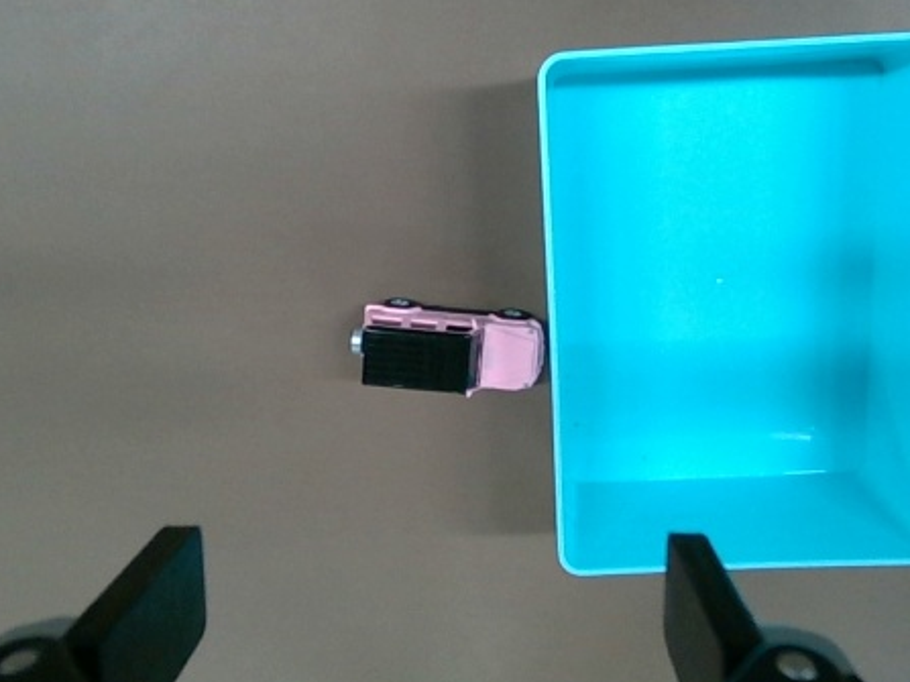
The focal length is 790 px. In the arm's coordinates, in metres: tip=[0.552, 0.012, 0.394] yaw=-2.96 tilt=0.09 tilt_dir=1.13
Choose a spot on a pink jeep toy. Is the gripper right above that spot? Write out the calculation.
Pink jeep toy: pixel (414, 347)
Where the gripper would land: (499, 248)
Gap right in the image ≈ -0.053 m
Gap up in the image ≈ -0.058 m
Image right, in the arm's axes = (cos(yaw), sin(yaw)) = (cos(-2.96), sin(-2.96)) = (-0.984, -0.181)
Image up, in the arm's axes = (-sin(yaw), cos(yaw)) = (0.181, -0.984)
Move = gap right × image right + gap up × image up = -0.053 × (-0.984, -0.181) + (-0.058) × (0.181, -0.984) = (0.042, 0.067) m
Target = tip + move = (0.552, 0.012) + (0.042, 0.067) = (0.594, 0.079) m
Distance to move = √(0.042² + 0.067²) = 0.079 m
Lined up (within 0.02 m)? 0.079 ≥ 0.02, so no
